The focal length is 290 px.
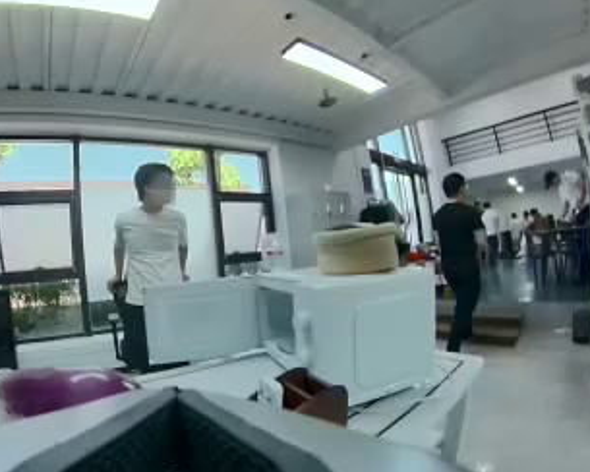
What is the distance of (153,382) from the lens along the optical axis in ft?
2.122

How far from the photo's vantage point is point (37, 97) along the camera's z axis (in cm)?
189.4

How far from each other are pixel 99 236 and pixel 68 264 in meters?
0.448

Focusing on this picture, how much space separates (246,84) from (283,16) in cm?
101.8

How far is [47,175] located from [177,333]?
2.757m

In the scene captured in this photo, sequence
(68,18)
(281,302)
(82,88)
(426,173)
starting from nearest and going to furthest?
1. (281,302)
2. (68,18)
3. (82,88)
4. (426,173)

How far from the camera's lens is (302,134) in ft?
14.034

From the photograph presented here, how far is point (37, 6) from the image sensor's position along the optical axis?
112.9 centimetres

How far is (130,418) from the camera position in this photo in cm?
7.0

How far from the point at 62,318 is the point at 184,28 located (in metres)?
2.971

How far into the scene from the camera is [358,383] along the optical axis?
55.0cm

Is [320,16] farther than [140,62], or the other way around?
[140,62]

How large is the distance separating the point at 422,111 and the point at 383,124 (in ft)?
1.845

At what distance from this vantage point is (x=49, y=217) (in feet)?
7.294

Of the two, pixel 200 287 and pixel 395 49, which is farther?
pixel 395 49

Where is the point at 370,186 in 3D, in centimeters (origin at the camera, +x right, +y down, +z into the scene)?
(129.4, -82.5, 517.6)

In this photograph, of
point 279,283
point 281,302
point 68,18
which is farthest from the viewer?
point 68,18

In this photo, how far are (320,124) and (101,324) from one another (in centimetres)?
399.1

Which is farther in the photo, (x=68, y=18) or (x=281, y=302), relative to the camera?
(x=68, y=18)

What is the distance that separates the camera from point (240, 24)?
2.023m

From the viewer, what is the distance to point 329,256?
2.200 feet

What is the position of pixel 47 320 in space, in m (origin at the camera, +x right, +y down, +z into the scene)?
(-2.400, 0.877, 2.110)

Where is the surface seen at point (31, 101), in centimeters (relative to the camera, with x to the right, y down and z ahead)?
(-236.5, -137.7, 185.3)
